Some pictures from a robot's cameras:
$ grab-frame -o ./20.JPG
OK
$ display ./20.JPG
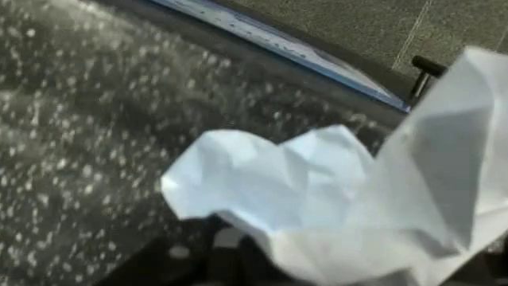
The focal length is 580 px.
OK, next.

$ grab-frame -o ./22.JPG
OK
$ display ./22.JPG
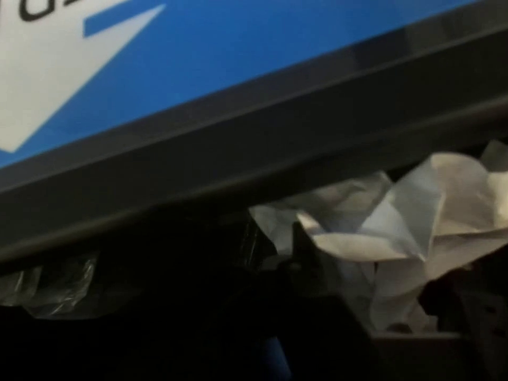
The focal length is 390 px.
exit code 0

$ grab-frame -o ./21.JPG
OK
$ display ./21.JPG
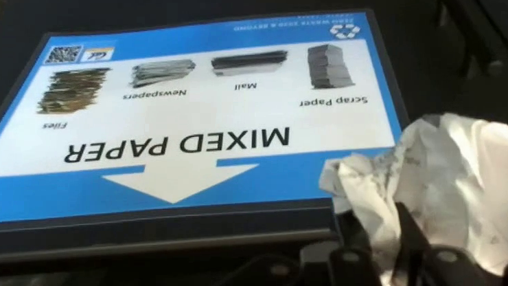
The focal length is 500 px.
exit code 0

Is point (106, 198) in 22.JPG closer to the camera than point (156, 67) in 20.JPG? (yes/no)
Yes
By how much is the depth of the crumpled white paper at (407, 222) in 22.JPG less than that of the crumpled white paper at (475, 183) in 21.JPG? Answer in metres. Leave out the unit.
0.031
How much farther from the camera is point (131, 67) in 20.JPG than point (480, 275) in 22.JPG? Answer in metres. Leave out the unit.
0.045
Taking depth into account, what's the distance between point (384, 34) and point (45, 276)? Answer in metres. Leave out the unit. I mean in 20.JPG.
0.884
